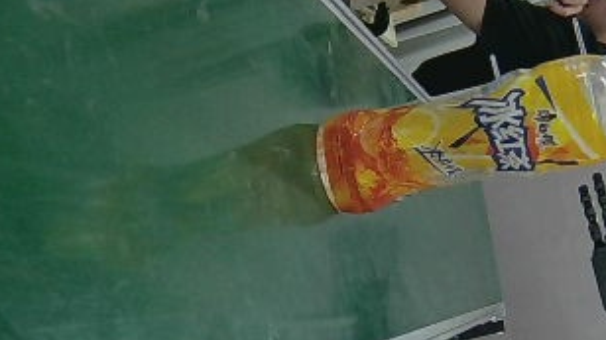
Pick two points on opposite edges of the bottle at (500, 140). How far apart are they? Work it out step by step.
Real size ≈ 5.2 cm
Edge pixels: (489, 86), (507, 170)
Size in pixels = √((507 − 489)² + (170 − 86)²) = 86 px
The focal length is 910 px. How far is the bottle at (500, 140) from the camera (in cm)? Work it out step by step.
Depth = focal length × real size / size in pixels = 910 × 5.2 / 86 = 55.0 cm
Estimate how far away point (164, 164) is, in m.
0.335
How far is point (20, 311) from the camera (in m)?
0.235
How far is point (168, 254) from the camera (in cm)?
32.4
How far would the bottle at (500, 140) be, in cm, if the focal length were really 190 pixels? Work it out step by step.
Depth = focal length × real size / size in pixels = 190 × 5.2 / 86 = 11.5 cm
